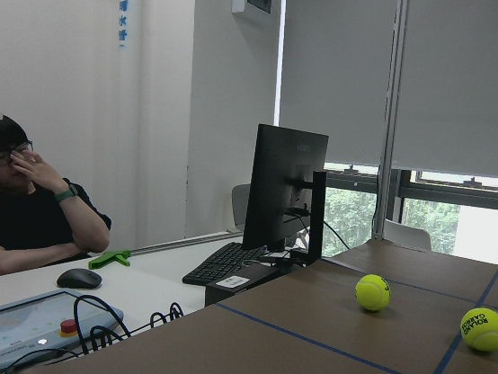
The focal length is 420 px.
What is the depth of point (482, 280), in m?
1.061
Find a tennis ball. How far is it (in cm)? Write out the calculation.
Pixel: (482, 325)
Edges: (483, 307), (483, 351)
Size in pixels = 351 − 307 = 44 px
Actual size ≈ 6.7 cm
Distance = focal length × actual size / size in pixels = 420 × 6.7 / 44 = 64.0 cm
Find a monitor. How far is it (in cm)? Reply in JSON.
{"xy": [286, 198], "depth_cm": 119.8}
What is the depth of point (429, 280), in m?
1.033
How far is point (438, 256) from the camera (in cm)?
126.0
